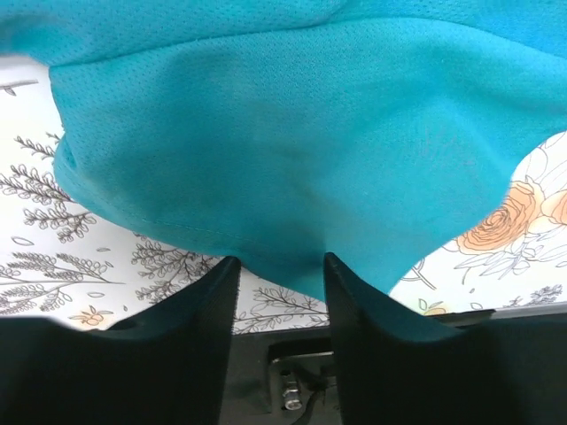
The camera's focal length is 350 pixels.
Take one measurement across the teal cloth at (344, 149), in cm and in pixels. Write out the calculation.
Real size ≈ 17.0 cm
Edges: (58, 149), (532, 149)
Size in pixels = 532 - 58 = 474 px
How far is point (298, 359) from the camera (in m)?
0.195
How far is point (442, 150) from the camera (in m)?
0.126
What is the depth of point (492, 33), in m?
0.104
